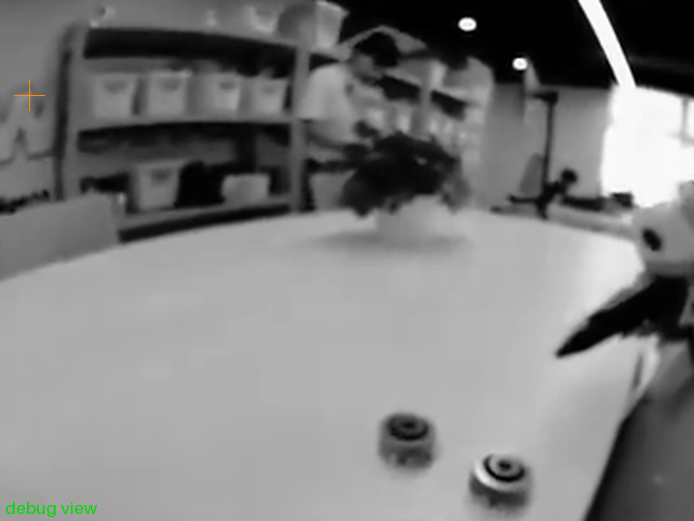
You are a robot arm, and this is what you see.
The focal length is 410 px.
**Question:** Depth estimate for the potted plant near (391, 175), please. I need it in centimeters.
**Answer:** The potted plant near (391, 175) sits 93.2 cm from the camera.

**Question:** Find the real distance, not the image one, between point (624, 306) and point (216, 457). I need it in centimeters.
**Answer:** Going straight from point (624, 306) to point (216, 457) covers 36.6 cm.

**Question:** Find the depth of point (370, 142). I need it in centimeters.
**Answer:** Point (370, 142) has a depth from the camera of 100.8 cm.

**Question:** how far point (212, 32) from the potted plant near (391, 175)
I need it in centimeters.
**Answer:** The 3D distance between point (212, 32) and the potted plant near (391, 175) comes to 185.9 cm.

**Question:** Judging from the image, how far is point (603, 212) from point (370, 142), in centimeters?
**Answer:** As the crow flies, point (603, 212) to point (370, 142) is 328.4 cm.

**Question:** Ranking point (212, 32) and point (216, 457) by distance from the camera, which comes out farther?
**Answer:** Looking at point (212, 32) and point (216, 457), the one further back is point (212, 32).

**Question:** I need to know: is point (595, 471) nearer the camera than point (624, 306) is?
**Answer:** Yes.

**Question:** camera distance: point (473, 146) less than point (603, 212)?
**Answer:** No.

